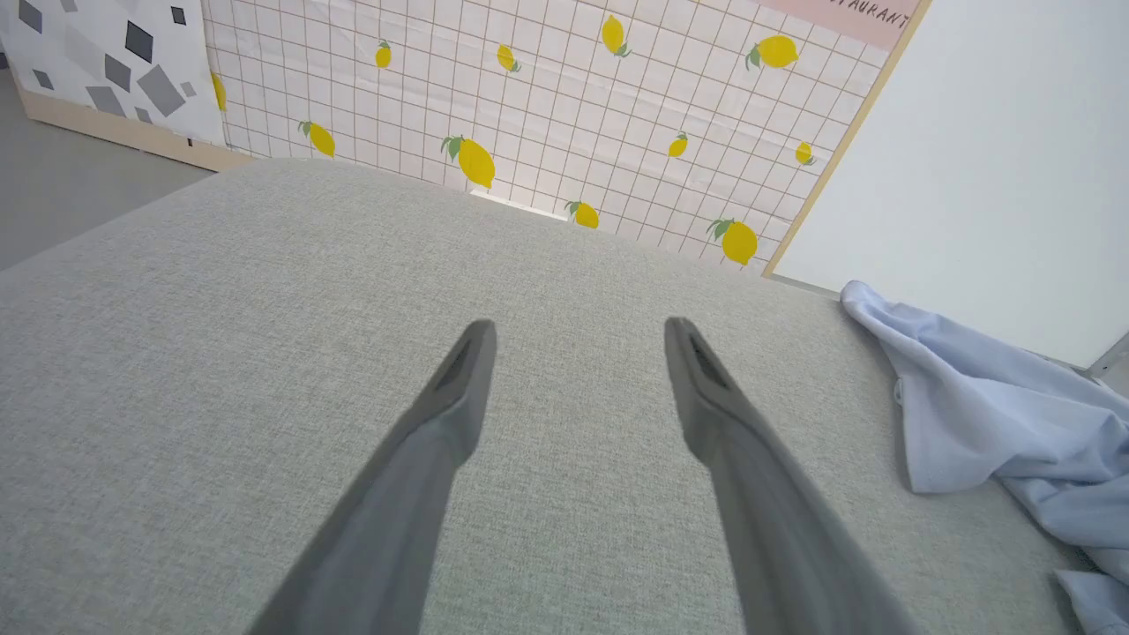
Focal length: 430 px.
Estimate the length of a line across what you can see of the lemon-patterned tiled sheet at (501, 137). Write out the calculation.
Actual size: about 130.8 cm
Endpoints: (228, 137), (842, 137)
Size in the image = 842 - 228 = 614 px
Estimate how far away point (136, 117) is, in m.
0.959
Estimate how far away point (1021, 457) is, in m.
0.238
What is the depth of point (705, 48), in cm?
75.2
